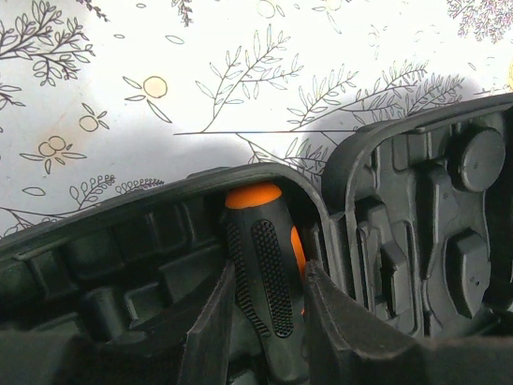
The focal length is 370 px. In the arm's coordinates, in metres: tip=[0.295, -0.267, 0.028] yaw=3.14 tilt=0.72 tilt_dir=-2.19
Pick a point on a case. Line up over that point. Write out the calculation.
Case: at (427, 222)
Where the gripper would land: (267, 269)
Offset right in the image ≈ 0.103 m
Offset up in the image ≈ 0.003 m
Image right, in the arm's axes = (cos(yaw), sin(yaw)) = (cos(3.14), sin(3.14)) = (-1.000, 0.002)
Image up, in the arm's axes = (-sin(yaw), cos(yaw)) = (-0.002, -1.000)
Move = offset right * image right + offset up * image up = 0.103 * (-1.000, 0.002) + 0.003 * (-0.002, -1.000) = (-0.103, -0.003) m
Target = tip + move = (0.295, -0.267) + (-0.103, -0.003) = (0.192, -0.270) m
Distance to move = sqrt((-0.103)^2 + (-0.003)^2) = 0.103 m
Lined up before the move (within 0.02 m)? 0.103 >= 0.02, so no
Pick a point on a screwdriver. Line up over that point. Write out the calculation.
Screwdriver: at (265, 244)
Where the gripper would land: (267, 269)
Offset right in the image ≈ -0.005 m
Offset up in the image ≈ 0.015 m
Image right, in the arm's axes = (cos(yaw), sin(yaw)) = (cos(3.14), sin(3.14)) = (-1.000, 0.002)
Image up, in the arm's axes = (-sin(yaw), cos(yaw)) = (-0.002, -1.000)
Move = offset right * image right + offset up * image up = -0.005 * (-1.000, 0.002) + 0.015 * (-0.002, -1.000) = (0.005, -0.015) m
Target = tip + move = (0.295, -0.267) + (0.005, -0.015) = (0.300, -0.282) m
Distance to move = sqrt(0.005^2 + (-0.015)^2) = 0.016 m
Lined up before the move (within 0.02 m)? 0.016 < 0.02, so yes
